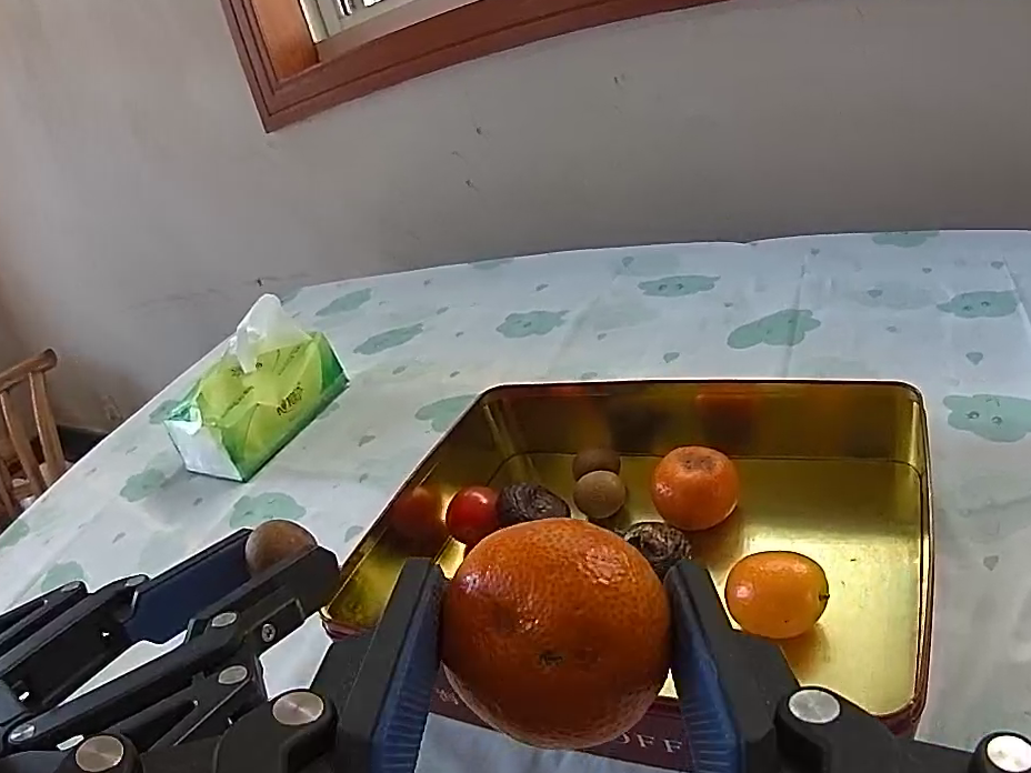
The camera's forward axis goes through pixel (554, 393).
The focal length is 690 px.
Determine the 3D coordinates of the green tissue pack in the camera frame, defined as x right, y down, z forward, and express them in m.
(-0.219, -0.025, 0.507)
From the gripper camera's point of view, where exactly is the tangerine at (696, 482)? Please answer with x, y, z in m using the axes x right, y down, z forward.
(0.064, 0.035, 0.303)
